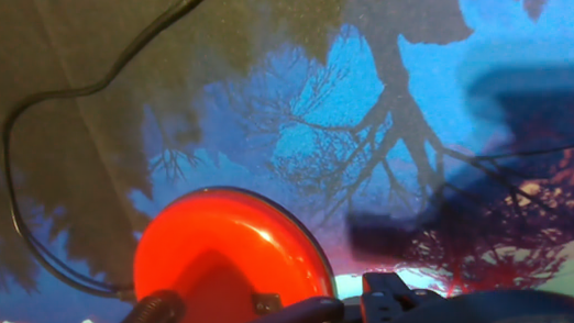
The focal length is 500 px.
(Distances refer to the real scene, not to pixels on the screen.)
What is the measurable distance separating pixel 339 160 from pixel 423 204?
0.054 metres

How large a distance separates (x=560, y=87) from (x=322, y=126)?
4.78 inches

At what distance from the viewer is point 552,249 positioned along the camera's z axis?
0.846ft

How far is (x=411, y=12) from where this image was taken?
250 mm

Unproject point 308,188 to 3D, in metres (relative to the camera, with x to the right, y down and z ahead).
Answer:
(0.013, 0.016, 0.300)

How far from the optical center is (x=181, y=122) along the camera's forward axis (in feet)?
1.048

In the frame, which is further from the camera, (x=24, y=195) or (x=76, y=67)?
(x=24, y=195)

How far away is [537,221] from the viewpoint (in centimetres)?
25.6

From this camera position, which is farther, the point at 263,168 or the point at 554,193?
the point at 263,168

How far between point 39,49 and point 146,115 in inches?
3.54

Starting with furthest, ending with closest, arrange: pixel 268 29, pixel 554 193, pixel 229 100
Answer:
pixel 229 100
pixel 268 29
pixel 554 193

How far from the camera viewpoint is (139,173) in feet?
1.127

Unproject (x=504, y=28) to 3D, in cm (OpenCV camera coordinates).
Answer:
(10.4, -6.4, 23.7)

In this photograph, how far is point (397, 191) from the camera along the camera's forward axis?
0.918ft

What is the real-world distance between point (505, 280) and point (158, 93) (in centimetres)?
23.4

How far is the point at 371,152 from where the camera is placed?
0.279 meters

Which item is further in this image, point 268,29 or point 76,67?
point 76,67

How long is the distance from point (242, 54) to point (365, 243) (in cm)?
13.3

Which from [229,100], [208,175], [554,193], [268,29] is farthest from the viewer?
[208,175]

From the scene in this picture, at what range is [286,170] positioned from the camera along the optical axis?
302 millimetres

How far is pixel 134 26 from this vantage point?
31.1 cm

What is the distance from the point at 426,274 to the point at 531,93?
0.380ft

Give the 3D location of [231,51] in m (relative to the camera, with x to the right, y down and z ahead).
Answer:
(-0.032, -0.065, 0.292)
